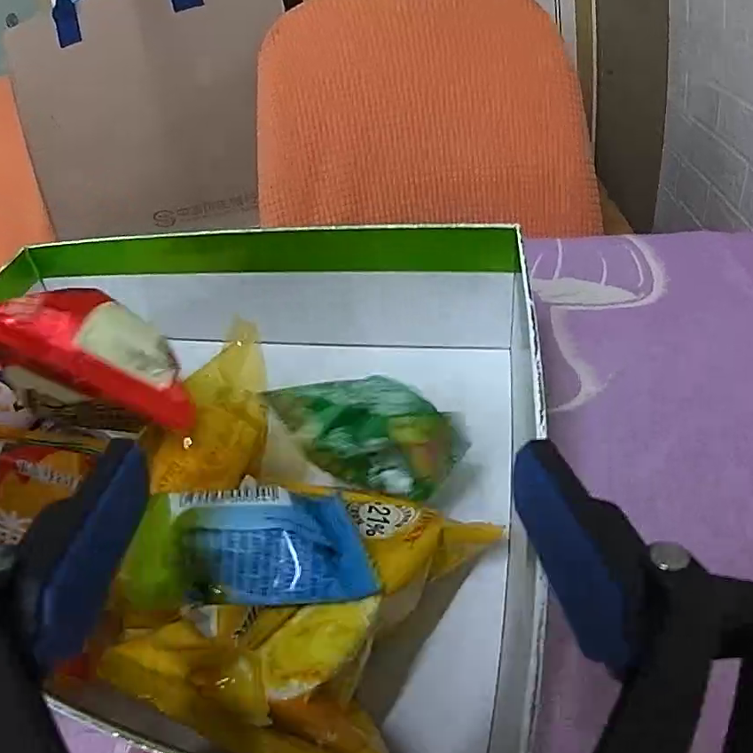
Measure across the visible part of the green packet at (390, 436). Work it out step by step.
Actual span ≈ 6.7 cm
Edge pixels: (272, 412), (462, 451)
Span in the image = √((462 - 272)² + (451 - 412)²) = 194 px
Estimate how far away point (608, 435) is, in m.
0.201
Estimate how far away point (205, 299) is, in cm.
28.1
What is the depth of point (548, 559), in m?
0.085
